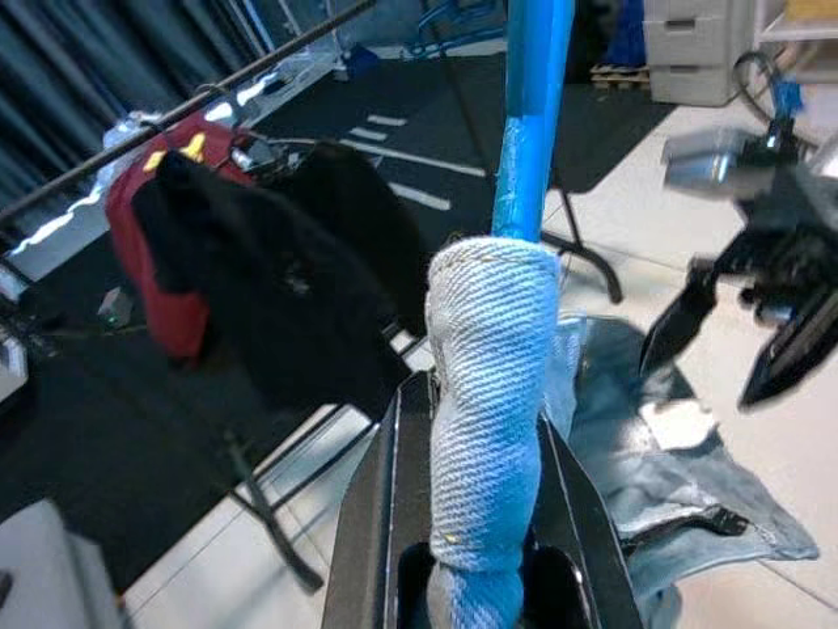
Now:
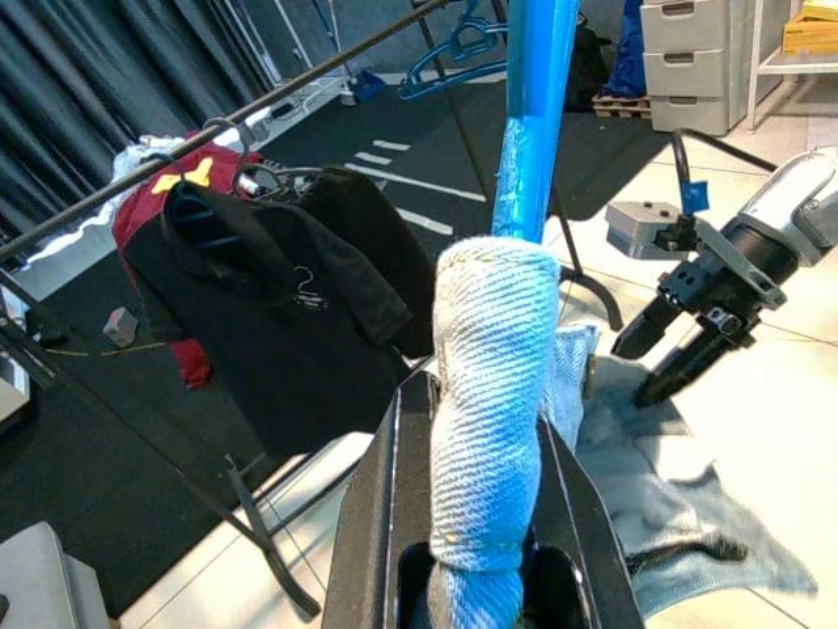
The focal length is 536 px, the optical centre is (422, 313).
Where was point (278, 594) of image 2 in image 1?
[280, 568]
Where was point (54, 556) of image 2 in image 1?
[56, 534]
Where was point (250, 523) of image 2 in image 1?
[252, 499]
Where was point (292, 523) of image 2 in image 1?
[294, 499]
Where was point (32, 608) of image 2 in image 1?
[38, 583]
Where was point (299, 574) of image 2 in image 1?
[301, 548]
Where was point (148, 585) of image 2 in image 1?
[152, 560]
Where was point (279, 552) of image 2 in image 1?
[281, 527]
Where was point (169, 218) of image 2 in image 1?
[162, 191]
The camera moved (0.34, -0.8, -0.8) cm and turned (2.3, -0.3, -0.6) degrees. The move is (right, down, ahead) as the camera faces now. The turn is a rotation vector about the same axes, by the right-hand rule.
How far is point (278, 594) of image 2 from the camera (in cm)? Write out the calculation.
In image 1: (280, 568)
Lens distortion: small
Corrected for the turn = (280, 568) rotated by (-2.3, 0.3, 0.6) degrees = (277, 593)
Parallax in x = 277 - 278 = -1 px, too small to triangulate
Depth by eye ≈ 110.6 cm
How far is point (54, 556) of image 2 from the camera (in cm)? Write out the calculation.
In image 1: (56, 534)
Lens distortion: small
Corrected for the turn = (56, 534) rotated by (-2.3, 0.3, 0.6) degrees = (51, 555)
Parallax in x = 51 - 54 = -3 px, too small to triangulate
Depth by eye ≈ 103.8 cm
